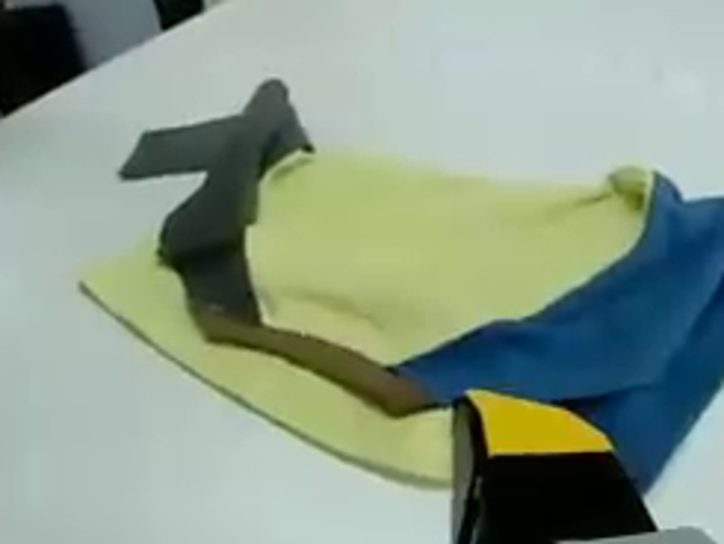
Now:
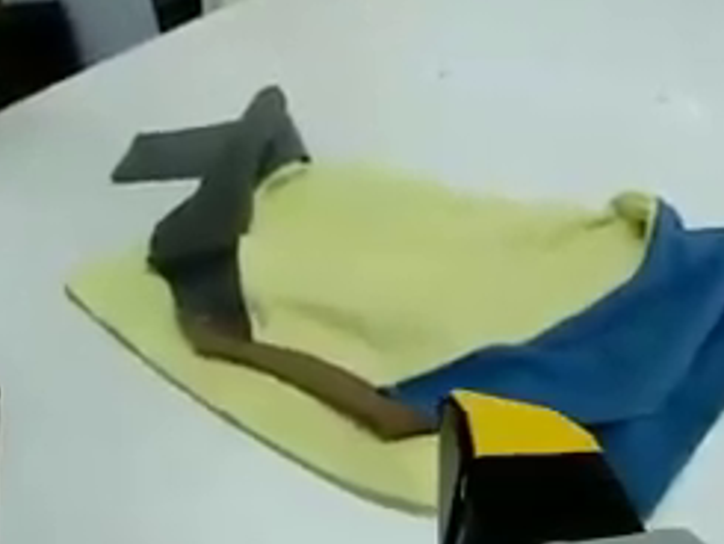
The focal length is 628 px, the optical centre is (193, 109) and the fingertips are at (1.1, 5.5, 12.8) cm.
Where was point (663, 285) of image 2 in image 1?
[661, 257]
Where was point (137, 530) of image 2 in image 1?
[155, 515]
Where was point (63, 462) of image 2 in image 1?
[81, 452]
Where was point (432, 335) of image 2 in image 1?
[436, 315]
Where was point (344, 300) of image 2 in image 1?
[349, 284]
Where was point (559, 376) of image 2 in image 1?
[561, 350]
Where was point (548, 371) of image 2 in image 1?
[550, 345]
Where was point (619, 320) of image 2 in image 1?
[618, 293]
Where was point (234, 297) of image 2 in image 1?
[243, 285]
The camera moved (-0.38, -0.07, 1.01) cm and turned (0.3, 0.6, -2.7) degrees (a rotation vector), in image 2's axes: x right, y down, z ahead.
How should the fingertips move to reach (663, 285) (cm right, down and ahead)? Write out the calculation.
In image 1: (661, 257)
Lens distortion: too large to triangulate
Estimated depth ≈ 24.8 cm
Right of the camera ≈ 24.3 cm
Down from the camera ≈ 9.1 cm
Offset = (right, down, depth) - fingertips = (24.3, 9.1, 24.8) - (1.1, 5.5, 12.8) = (23.2, 3.6, 12.0) cm
Would closing now pinch that exact spot? no
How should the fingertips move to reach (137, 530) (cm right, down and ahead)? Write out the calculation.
In image 1: (155, 515)
Lens distortion: too large to triangulate
Estimated depth ≈ 22.9 cm
Right of the camera ≈ -2.4 cm
Down from the camera ≈ 18.4 cm
Offset = (right, down, depth) - fingertips = (-2.4, 18.4, 22.9) - (1.1, 5.5, 12.8) = (-3.5, 12.9, 10.1) cm
Would closing now pinch that exact spot? no
